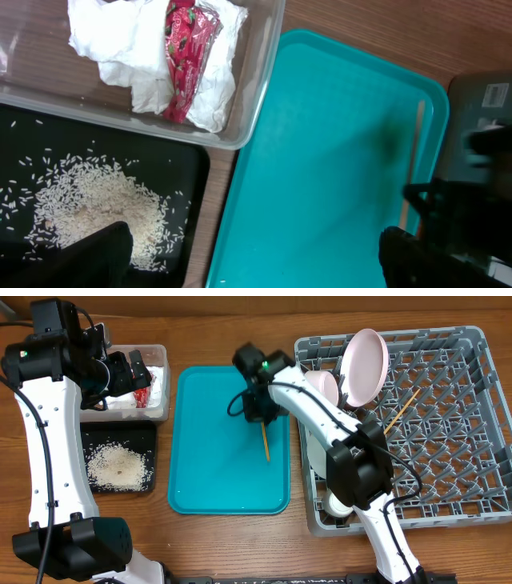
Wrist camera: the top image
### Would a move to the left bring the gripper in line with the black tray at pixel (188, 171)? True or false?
True

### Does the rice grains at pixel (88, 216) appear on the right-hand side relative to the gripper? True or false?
False

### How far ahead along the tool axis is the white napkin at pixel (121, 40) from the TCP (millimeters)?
238 mm

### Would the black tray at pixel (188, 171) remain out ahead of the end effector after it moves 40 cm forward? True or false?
False

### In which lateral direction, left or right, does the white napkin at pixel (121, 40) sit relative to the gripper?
Left

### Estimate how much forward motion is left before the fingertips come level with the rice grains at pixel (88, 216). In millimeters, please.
164 mm

